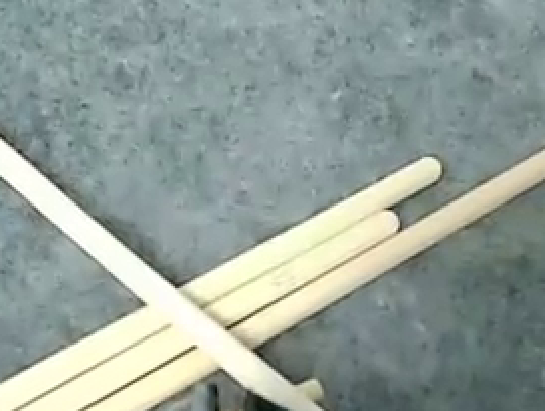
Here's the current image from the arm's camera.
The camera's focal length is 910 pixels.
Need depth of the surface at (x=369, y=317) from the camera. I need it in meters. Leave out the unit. 0.178
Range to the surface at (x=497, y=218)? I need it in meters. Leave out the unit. 0.190
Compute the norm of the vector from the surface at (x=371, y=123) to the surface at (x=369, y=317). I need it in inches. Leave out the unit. 1.7
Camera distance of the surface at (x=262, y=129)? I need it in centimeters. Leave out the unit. 19.5
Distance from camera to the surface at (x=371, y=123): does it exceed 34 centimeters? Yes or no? No.
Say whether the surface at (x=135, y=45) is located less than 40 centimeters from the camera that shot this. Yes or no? Yes.
